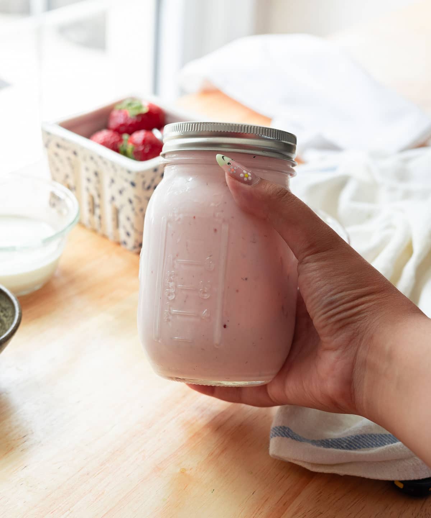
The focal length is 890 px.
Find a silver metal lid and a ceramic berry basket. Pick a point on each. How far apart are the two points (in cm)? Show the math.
Silver metal lid: at (228, 139), depth: about 43.8 cm
Ceramic berry basket: at (104, 173), depth: about 65.7 cm
Difference across the image: about 8.8 cm
Depth difference = 65.7 - 43.8 = 21.9 cm
Straight-line distance = sqrt(difference across the image^2 + depth difference^2) = sqrt(8.8^2 + 21.9^2) = 23.6 cm
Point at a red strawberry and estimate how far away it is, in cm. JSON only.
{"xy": [135, 116], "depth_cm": 70.1}
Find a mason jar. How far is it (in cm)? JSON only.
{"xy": [216, 261], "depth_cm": 43.5}
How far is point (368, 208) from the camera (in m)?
0.661
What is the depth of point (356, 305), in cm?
44.6
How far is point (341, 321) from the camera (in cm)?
45.3
